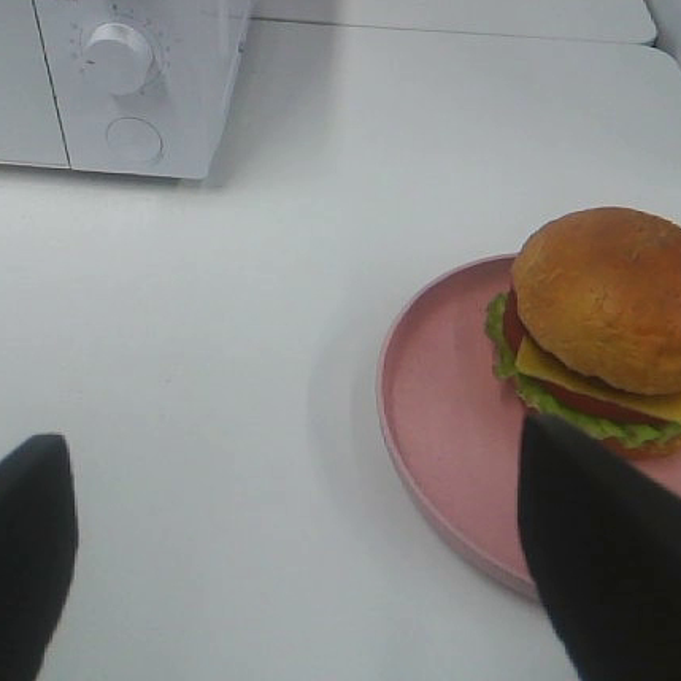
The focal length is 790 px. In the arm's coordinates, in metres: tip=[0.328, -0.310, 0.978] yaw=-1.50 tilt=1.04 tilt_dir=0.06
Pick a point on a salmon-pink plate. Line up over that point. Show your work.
Salmon-pink plate: at (453, 427)
Where the gripper would land: below the image
Error right in the image ~ 0.094 m
Error up in the image ~ 0.152 m
Image right, in the arm's axes = (cos(yaw), sin(yaw)) = (cos(-1.50), sin(-1.50)) = (0.071, -0.997)
Image up, in the arm's axes = (-sin(yaw), cos(yaw)) = (0.997, 0.071)
Move = error right * image right + error up * image up = 0.094 * (0.071, -0.997) + 0.152 * (0.997, 0.071) = (0.158, -0.083) m
New position = tip + move = (0.328, -0.310) + (0.158, -0.083) = (0.486, -0.393) m
Length of the move = sqrt(0.158**2 + (-0.083)**2) = 0.178 m
Lined up before the move (within 0.02 m)? 0.178 >= 0.02, so no
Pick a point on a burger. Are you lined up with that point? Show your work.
Burger: at (623, 321)
Where the gripper would land: below the image
Error right in the image ~ 0.154 m
Error up in the image ~ 0.162 m
Image right, in the arm's axes = (cos(yaw), sin(yaw)) = (cos(-1.50), sin(-1.50)) = (0.071, -0.997)
Image up, in the arm's axes = (-sin(yaw), cos(yaw)) = (0.997, 0.071)
Move = error right * image right + error up * image up = 0.154 * (0.071, -0.997) + 0.162 * (0.997, 0.071) = (0.172, -0.142) m
New position = tip + move = (0.328, -0.310) + (0.172, -0.142) = (0.500, -0.452) m
Length of the move = sqrt(0.172**2 + (-0.142)**2) = 0.223 m
Lined up (within 0.02 m)? 0.223 >= 0.02, so no
